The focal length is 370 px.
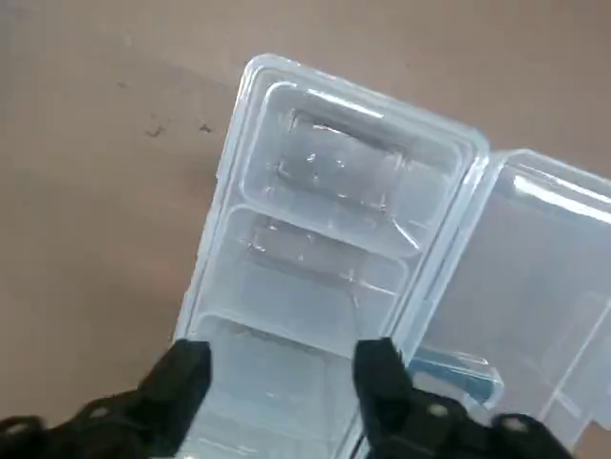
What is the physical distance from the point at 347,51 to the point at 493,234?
0.527 feet

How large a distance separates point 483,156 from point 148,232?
0.227m

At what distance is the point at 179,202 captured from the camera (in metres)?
0.266

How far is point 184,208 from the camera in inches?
10.50

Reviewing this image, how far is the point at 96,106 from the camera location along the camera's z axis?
0.824 feet

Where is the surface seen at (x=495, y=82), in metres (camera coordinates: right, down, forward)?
(0.122, -0.098, 0.239)

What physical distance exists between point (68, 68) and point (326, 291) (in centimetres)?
23.2

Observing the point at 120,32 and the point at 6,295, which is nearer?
the point at 120,32

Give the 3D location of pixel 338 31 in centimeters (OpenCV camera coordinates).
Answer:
(1.9, -13.0, 23.5)

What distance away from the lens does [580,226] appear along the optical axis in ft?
0.845

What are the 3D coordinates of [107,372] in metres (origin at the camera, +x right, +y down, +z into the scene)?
(-0.166, 0.115, 0.303)

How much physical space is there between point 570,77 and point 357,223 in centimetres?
16.8

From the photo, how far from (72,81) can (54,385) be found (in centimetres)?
24.4

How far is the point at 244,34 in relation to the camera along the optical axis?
0.237 m

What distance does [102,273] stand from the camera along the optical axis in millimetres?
281

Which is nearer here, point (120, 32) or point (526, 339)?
point (120, 32)

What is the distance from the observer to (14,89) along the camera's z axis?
0.821ft

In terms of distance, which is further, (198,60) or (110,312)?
(110,312)

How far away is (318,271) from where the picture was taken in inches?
10.64

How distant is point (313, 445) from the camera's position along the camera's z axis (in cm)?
20.9

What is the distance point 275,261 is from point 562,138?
0.214m
